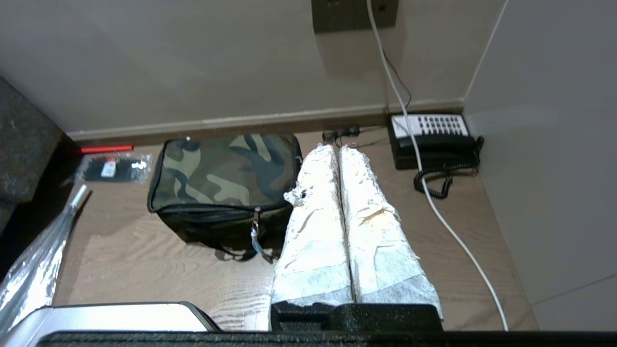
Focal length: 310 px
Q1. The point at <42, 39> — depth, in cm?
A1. 65.7 centimetres

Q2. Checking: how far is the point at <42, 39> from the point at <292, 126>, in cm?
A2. 59.4 centimetres

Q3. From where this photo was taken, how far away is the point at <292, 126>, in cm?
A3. 89.7 centimetres

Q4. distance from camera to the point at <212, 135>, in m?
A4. 0.918 metres

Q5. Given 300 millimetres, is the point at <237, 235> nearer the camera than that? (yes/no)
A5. no

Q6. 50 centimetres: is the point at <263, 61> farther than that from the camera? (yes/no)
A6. yes

